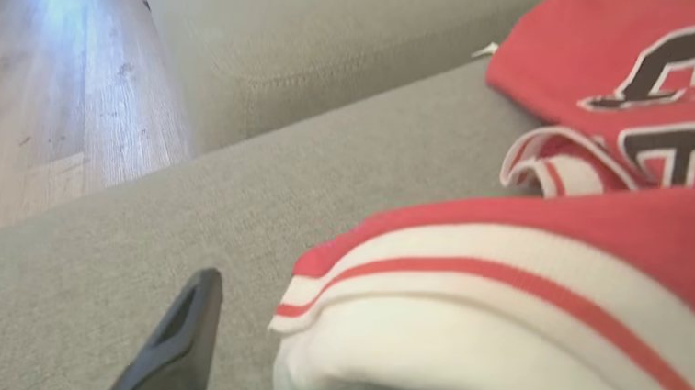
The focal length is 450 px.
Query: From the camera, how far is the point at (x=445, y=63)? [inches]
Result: Approx. 17.8 in.
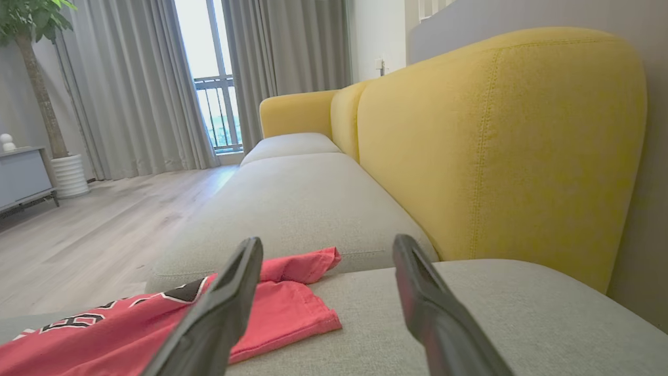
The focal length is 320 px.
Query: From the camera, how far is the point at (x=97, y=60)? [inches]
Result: Approx. 128.8 in.
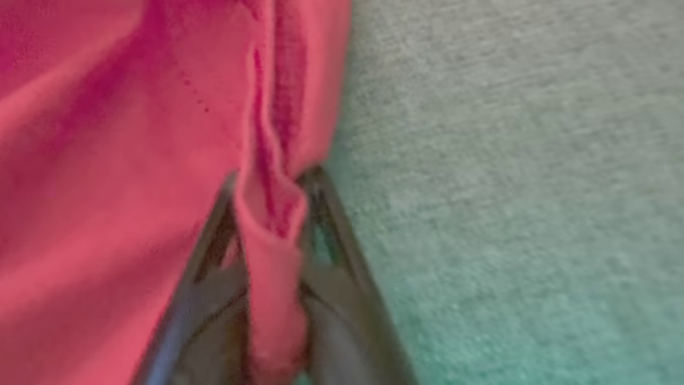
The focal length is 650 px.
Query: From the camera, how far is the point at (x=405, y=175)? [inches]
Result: Approx. 4.2 in.
